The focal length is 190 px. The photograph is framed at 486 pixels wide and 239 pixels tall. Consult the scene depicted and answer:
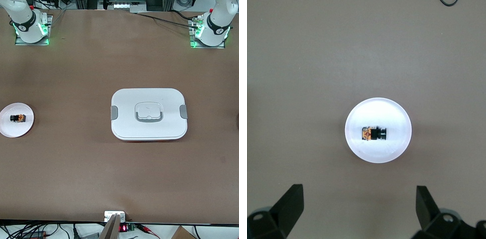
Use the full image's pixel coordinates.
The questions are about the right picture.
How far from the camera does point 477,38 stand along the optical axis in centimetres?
49.7

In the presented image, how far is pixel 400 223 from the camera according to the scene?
58.2 centimetres

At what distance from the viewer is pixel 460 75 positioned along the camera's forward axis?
513mm

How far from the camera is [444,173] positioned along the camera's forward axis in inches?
21.76

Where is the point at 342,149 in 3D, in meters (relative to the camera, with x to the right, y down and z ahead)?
(-0.070, 0.086, 0.564)

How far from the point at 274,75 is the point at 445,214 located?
0.563m

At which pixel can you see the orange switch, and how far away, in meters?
(373, 133), 0.520 meters

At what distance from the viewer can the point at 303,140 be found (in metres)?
0.568

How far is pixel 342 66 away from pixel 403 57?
0.557ft

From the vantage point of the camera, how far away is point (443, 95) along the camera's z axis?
52.3 centimetres

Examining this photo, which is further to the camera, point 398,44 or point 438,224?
point 398,44

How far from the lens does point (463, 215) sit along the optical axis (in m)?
0.564

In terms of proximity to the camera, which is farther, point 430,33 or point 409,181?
point 409,181

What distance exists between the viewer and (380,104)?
0.530m

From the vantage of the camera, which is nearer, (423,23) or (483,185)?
(423,23)

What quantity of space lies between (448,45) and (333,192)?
532 millimetres

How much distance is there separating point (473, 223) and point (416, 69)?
1.607 ft

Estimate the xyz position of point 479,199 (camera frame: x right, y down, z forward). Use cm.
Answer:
(33.7, 24.0, 55.6)
